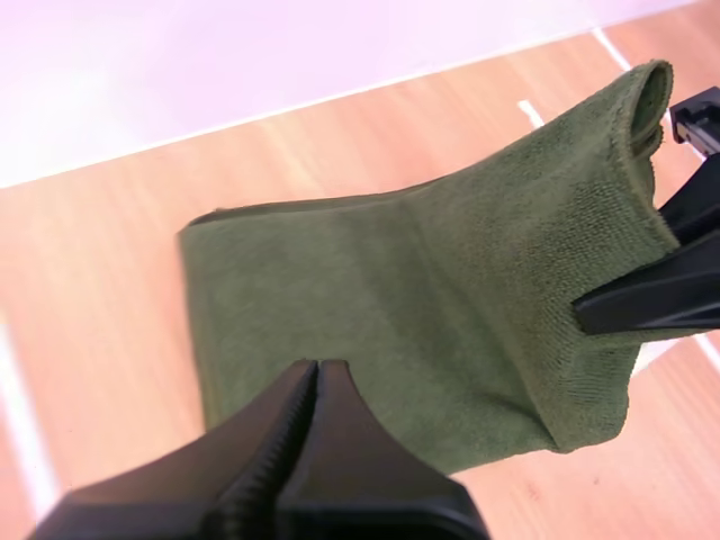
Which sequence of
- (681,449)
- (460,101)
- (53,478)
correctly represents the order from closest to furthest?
(53,478) → (681,449) → (460,101)

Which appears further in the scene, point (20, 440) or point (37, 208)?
point (37, 208)

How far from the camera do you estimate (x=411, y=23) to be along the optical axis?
39.8 centimetres

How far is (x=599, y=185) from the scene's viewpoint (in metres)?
0.16

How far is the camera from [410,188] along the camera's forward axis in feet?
1.13

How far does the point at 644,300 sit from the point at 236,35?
13.39 inches

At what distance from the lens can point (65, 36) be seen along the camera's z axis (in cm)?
29.3

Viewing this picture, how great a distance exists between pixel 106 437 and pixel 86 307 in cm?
7.7

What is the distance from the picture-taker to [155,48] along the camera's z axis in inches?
12.53

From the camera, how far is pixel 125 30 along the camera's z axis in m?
0.31

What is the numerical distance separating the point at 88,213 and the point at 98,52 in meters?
0.12

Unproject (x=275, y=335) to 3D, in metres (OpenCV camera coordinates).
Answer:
(-0.059, 0.044, 0.278)

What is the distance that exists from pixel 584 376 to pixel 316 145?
9.78 inches

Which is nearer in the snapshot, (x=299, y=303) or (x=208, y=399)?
(x=208, y=399)

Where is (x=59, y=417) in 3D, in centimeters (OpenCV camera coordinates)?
(-16.8, 8.2, 23.5)

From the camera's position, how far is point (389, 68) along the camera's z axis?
0.38 meters

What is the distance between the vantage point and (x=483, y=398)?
283mm

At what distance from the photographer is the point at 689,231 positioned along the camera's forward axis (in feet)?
0.52

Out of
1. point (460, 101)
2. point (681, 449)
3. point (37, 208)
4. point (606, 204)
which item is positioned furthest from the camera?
point (460, 101)

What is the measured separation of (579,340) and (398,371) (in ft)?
0.45

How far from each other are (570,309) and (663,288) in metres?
0.03

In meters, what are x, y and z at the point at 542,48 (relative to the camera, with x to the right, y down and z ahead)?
(0.183, -0.228, 0.452)

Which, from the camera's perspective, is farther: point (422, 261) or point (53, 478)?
point (422, 261)
